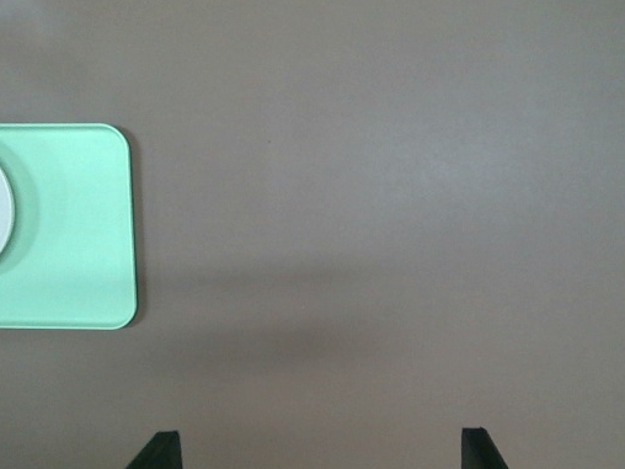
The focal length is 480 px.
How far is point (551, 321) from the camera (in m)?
0.612
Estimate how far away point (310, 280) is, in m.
0.617
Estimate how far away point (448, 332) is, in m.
0.618
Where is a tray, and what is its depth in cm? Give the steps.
Location: (62, 273)
Edge pixels: (46, 124), (46, 328)
Size in pixels = 328 - 124 = 204 px
Real size ≈ 26.6 cm
Distance = focal length × real size / size in pixels = 480 × 26.6 / 204 = 62.6 cm
